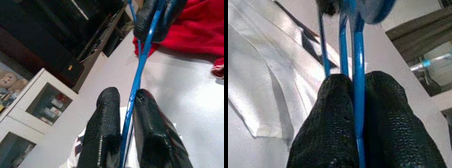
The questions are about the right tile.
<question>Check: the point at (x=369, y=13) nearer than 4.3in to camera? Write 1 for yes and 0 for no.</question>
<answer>1</answer>
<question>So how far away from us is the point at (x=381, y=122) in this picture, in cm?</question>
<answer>About 6.9cm.</answer>
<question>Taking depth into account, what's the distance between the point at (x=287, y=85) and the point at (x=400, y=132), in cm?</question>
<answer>Roughly 22.5cm.</answer>
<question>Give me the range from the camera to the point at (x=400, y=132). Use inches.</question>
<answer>2.6in or so.</answer>
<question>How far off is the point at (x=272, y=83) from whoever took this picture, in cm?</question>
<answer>Maybe 28.7cm.</answer>
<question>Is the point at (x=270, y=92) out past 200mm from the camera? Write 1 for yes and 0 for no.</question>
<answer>1</answer>
